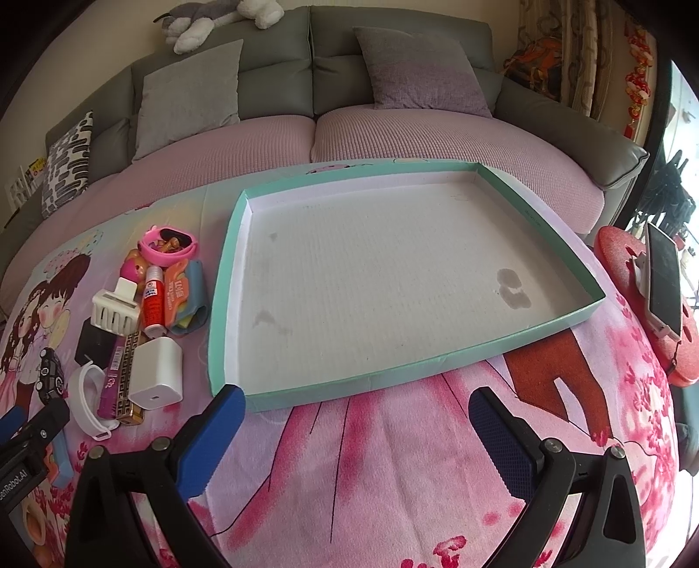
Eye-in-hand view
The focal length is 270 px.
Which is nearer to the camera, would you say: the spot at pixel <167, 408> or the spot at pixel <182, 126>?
The spot at pixel <167, 408>
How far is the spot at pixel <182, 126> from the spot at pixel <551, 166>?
41 inches
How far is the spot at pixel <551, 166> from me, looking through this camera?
18 inches
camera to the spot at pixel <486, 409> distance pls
4 inches
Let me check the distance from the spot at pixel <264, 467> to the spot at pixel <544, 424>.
7 inches
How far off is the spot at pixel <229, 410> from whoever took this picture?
4 inches
